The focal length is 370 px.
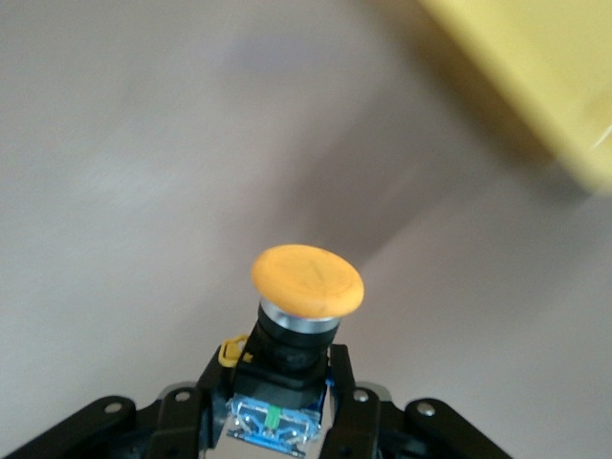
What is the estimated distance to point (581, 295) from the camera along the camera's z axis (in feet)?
0.913

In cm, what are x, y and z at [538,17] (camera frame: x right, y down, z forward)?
(13.1, -12.1, 20.8)

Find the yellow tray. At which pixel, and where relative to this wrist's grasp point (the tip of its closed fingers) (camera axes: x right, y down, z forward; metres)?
(535,86), offset (0.134, -0.138, 0.034)

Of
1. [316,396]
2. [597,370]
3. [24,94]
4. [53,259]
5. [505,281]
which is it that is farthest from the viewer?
[597,370]

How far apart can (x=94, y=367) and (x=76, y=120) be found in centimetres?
16.7

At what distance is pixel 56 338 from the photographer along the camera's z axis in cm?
24.5

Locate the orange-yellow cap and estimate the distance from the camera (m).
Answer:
[306, 278], 0.120 m

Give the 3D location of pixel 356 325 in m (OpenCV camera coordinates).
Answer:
(0.034, 0.068, 0.267)

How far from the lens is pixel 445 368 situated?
0.289m

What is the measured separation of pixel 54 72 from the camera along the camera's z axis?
19.3 cm

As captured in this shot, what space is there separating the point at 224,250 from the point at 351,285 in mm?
135

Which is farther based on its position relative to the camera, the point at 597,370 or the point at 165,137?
the point at 597,370

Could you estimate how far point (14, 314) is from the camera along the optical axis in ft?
0.774

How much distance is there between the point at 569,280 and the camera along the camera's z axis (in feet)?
0.895

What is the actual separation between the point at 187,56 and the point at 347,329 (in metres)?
0.202

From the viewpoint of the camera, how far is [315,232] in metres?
0.239

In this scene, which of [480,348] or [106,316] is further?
[480,348]

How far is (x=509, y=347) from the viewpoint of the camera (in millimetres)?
288

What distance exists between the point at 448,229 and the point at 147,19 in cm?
21.6
